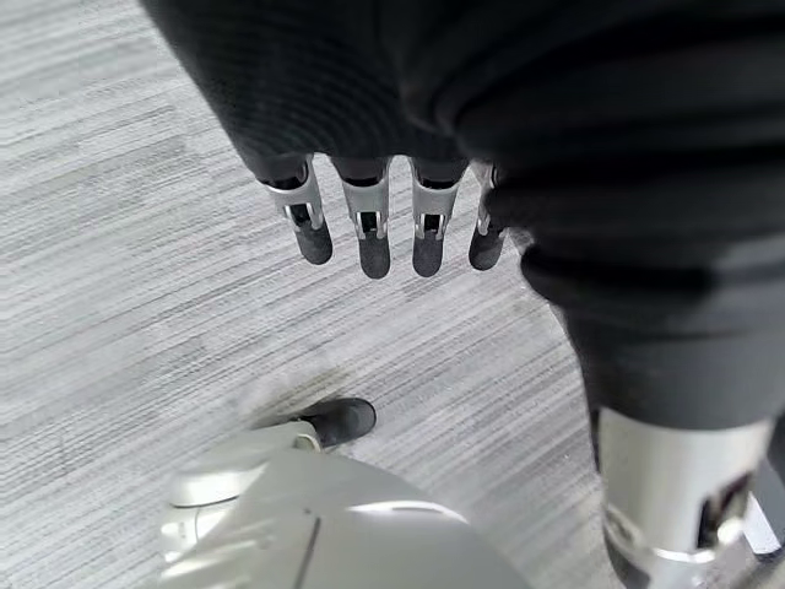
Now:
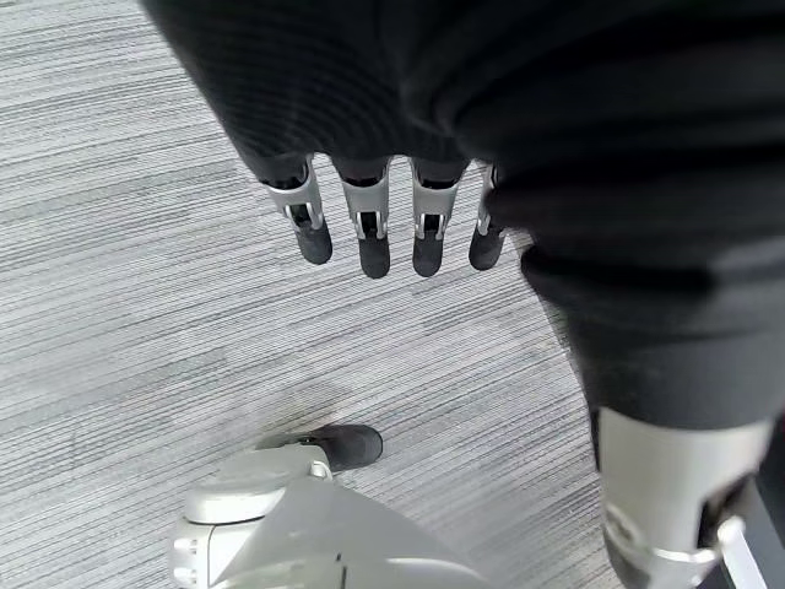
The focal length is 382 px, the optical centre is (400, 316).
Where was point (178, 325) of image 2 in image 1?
[149, 318]
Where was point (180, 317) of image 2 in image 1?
[151, 309]
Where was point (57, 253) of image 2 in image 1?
[10, 257]
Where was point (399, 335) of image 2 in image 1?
[380, 304]
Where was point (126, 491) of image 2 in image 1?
[124, 489]
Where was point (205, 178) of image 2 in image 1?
[154, 159]
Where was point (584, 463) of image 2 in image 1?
[576, 409]
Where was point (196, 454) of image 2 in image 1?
[189, 445]
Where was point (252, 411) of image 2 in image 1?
[239, 397]
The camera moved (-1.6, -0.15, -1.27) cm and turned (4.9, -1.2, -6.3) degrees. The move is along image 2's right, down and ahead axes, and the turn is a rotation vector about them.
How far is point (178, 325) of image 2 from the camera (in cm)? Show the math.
In image 1: (149, 318)
Lens distortion: small
Corrected for the turn = (149, 318) rotated by (-4.9, 1.2, 6.3) degrees = (160, 324)
Shift in x = 160 - 178 = -18 px
Pixels from centre = 160 - 400 = -240 px
Depth = (focal length * move right - pixels from centre * move ahead) / shift = (382 * (-1.6) - (-240) * (-1.27)) / (-18) = (-611.2 - 304.8) / (-18) = -916 / (-18) = 50.9 cm
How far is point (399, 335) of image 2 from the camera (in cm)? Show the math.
In image 1: (380, 304)
Lens distortion: small
Corrected for the turn = (380, 304) rotated by (-4.9, 1.2, 6.3) degrees = (388, 335)
Shift in x = 388 - 399 = -11 px
Pixels from centre = 388 - 400 = -12 px
Depth = (focal length * move right - pixels from centre * move ahead) / shift = (382 * (-1.6) - (-12) * (-1.27)) / (-11) = (-611.2 - 15.24) / (-11) = -626.44 / (-11) = 56.9 cm
